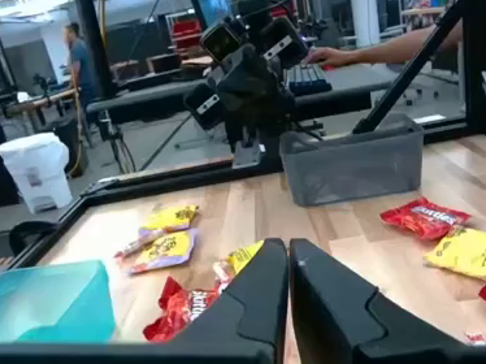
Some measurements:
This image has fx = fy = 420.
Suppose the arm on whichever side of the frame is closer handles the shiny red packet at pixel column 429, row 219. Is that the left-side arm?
no
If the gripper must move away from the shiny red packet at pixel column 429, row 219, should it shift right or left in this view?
left
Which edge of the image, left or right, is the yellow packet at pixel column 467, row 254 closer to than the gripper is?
right
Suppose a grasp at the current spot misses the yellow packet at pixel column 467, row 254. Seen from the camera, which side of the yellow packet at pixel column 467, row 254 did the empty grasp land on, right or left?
left
